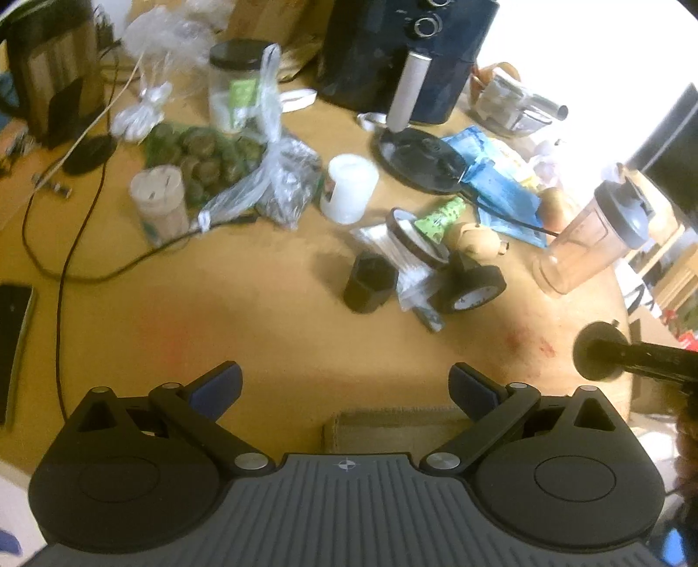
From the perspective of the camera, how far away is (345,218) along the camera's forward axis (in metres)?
0.34

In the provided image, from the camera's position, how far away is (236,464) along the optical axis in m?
0.06

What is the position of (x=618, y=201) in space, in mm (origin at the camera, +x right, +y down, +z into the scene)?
(287, -98, 244)

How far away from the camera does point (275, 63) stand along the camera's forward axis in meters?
0.29

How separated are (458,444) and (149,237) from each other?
11.64 inches

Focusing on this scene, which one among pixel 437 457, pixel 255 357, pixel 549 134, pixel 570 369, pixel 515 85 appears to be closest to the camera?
pixel 437 457

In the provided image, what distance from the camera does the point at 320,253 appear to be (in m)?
0.32

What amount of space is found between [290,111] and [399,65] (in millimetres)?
175

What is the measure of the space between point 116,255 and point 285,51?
1.623ft

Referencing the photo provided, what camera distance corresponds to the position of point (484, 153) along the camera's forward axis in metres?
0.43

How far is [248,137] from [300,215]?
0.12m

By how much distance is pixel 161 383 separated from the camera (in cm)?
22.4

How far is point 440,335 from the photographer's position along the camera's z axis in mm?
307

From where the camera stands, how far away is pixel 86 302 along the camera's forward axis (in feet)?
0.76

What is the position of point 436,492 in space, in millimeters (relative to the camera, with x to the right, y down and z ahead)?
(17, 37, 51)

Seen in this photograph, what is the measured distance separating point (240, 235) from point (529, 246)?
384mm

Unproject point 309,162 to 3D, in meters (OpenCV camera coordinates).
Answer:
(-0.043, -0.149, 0.345)

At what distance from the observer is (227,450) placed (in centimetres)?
6.4

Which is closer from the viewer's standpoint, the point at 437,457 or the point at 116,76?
the point at 437,457

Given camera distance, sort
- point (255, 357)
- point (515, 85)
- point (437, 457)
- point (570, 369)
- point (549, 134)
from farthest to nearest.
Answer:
point (549, 134) → point (515, 85) → point (570, 369) → point (255, 357) → point (437, 457)

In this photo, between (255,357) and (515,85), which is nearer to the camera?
(255,357)

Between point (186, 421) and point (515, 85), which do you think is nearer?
point (186, 421)

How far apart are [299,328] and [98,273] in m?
0.21
